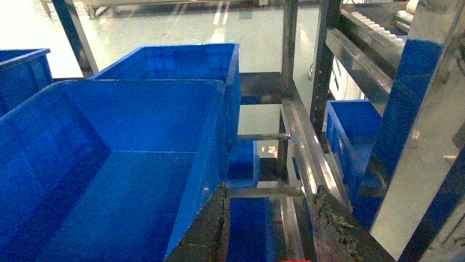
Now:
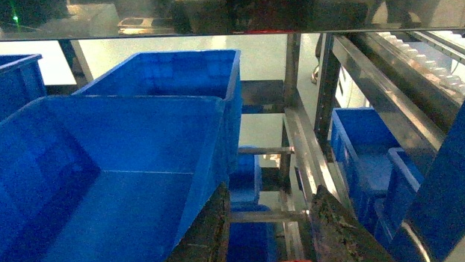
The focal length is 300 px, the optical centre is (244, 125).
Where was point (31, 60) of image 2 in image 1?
[40, 53]
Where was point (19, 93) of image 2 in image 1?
[29, 85]
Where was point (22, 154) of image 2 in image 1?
[41, 132]
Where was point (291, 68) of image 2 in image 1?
[288, 61]
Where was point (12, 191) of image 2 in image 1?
[33, 164]
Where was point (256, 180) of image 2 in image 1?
[255, 166]
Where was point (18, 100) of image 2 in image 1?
[29, 91]
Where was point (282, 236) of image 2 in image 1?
[280, 222]
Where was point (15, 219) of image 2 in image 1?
[35, 190]
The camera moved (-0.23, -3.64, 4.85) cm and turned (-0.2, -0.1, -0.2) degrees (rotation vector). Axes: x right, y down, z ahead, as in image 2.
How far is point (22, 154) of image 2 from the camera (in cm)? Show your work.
Match in image 1: (41, 132)
Lens distortion: small
With the camera's turn undone = (41, 132) rotated by (0.2, 0.1, 0.2) degrees = (42, 130)
Parallax in y = 130 - 154 = -24 px
Pixels from centre = 130 - 125 = 5 px
Depth = (focal length × move down - pixels from centre × move ahead) / parallax = (300 × (-3.64) - 5 × 4.85) / (-24) = (-1092 - 24.25) / (-24) = -1116.25 / (-24) = 46.5 cm
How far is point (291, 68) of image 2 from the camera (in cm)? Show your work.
Match in image 1: (288, 61)
Lens distortion: small
With the camera's turn undone = (288, 61) rotated by (0.2, 0.1, 0.2) degrees = (289, 60)
Parallax in y = 60 - 68 = -8 px, too small to triangulate
Depth ≈ 89.6 cm
